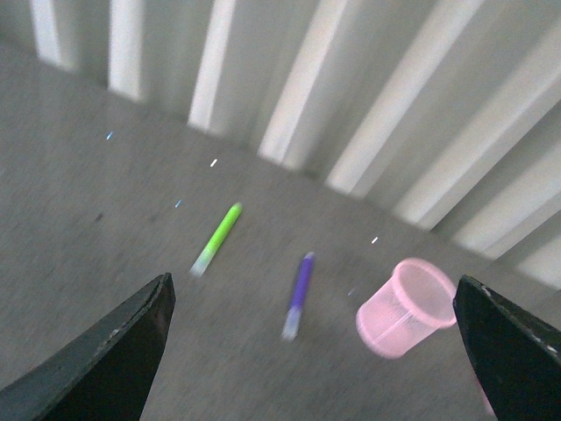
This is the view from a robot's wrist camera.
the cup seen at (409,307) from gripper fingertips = 30.4 centimeters
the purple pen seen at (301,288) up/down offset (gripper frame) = 23.8 centimeters down
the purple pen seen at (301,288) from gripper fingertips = 35.7 centimeters
